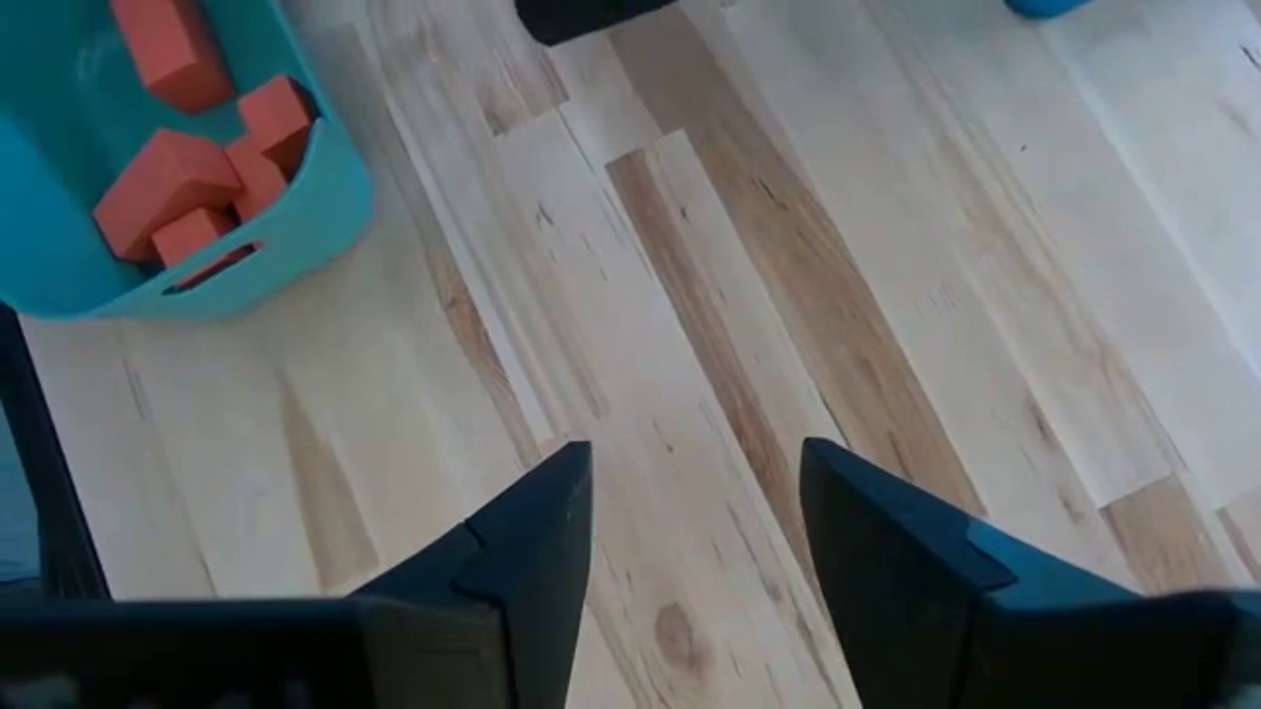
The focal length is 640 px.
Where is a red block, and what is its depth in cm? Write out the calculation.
Pixel: (178, 178)
Endpoints: (103, 230), (221, 147)
Size in the image = sqrt((221 - 103)^2 + (230 - 147)^2) = 144 px
Actual size ≈ 6.7 cm
Depth = focal length * actual size / size in the image = 640 * 6.7 / 144 = 29.8 cm
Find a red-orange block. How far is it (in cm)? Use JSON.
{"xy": [278, 107], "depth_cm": 30.5}
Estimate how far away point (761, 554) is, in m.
0.297
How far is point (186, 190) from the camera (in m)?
0.295
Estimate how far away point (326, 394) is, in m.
0.322
